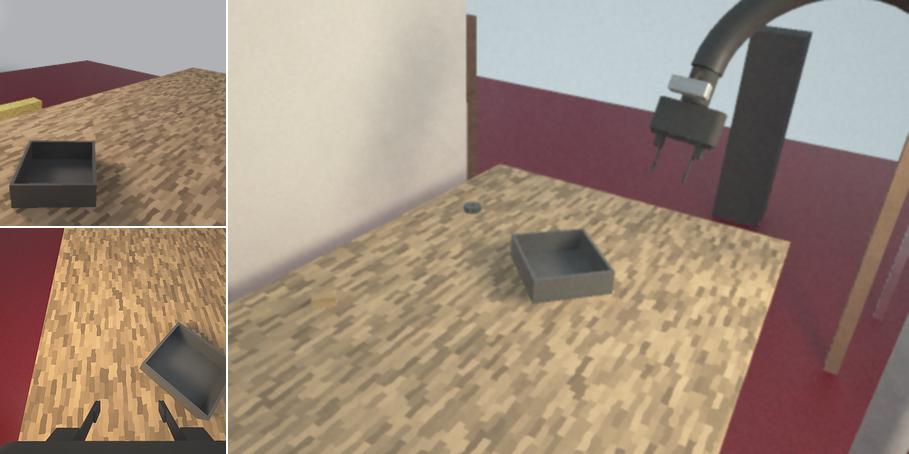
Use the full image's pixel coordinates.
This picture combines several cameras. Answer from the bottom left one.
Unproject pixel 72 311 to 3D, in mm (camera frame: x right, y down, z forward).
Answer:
(-115, -84, 424)

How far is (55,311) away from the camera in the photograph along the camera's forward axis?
1.397ft

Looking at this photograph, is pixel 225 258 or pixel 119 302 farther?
pixel 225 258

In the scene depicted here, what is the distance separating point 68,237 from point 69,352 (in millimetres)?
466

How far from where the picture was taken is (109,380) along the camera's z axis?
13.33 inches

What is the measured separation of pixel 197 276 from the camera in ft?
1.534

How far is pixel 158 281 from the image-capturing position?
0.462m

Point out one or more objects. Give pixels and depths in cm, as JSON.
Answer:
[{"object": "tray", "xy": [190, 370], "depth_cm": 33.4}]

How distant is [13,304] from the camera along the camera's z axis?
1588 mm

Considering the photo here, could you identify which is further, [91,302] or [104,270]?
[104,270]

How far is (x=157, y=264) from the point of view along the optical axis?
49.6 centimetres

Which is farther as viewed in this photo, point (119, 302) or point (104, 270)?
point (104, 270)

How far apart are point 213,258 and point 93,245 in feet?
1.487

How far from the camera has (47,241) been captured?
6.604ft

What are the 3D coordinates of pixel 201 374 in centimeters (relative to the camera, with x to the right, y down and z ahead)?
(21.5, 8.2, 32.9)

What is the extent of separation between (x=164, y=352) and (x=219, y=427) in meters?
0.197

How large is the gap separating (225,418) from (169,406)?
0.413ft

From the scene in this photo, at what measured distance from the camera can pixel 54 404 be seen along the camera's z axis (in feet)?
1.063
